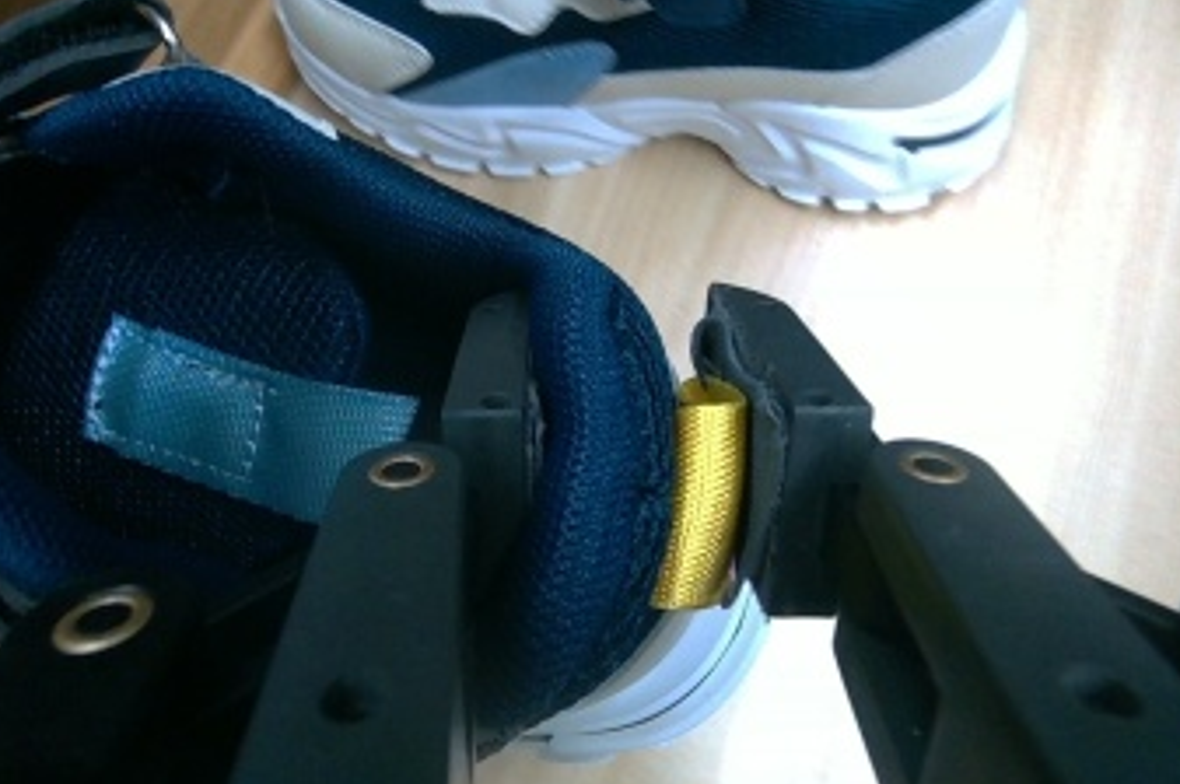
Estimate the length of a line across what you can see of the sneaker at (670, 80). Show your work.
Real size: about 20.7 cm
Endpoints: (306, 80), (1017, 80)
Apparent size = 1017 - 306 = 711 px
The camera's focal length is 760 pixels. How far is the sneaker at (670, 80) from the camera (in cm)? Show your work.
Depth = focal length * real size / apparent size = 760 * 20.7 / 711 = 22.1 cm
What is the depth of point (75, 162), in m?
0.107
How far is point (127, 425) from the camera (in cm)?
11.2
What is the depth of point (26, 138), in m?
0.102
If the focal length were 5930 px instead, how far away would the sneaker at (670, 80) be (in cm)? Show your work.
Depth = focal length * real size / apparent size = 5930 * 20.7 / 711 = 172.6 cm
